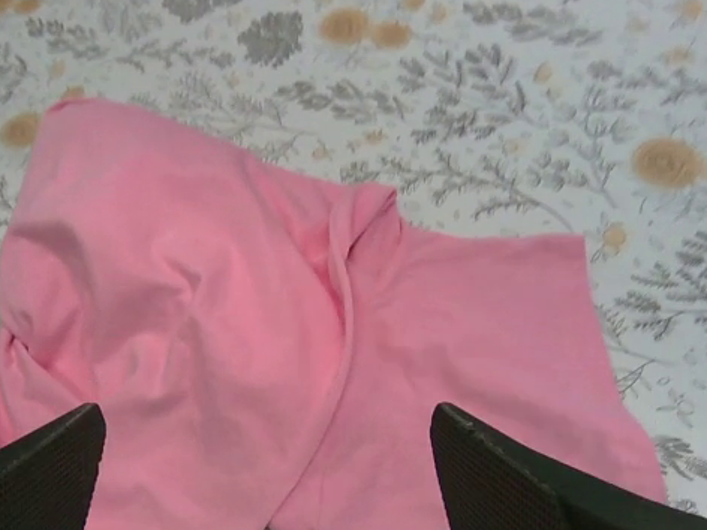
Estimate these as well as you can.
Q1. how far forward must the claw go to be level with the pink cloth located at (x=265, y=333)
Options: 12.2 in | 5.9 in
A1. 5.9 in

